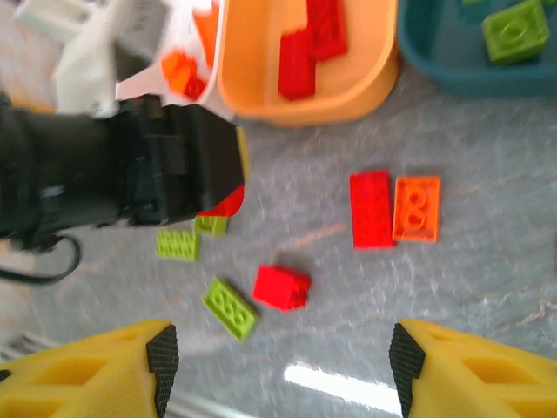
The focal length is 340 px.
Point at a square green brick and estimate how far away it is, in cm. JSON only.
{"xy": [211, 225], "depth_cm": 36.8}
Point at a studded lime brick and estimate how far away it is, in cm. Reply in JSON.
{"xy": [231, 309], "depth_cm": 35.3}
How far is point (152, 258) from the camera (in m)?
0.434
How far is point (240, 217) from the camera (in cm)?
37.0
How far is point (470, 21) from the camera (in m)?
0.271
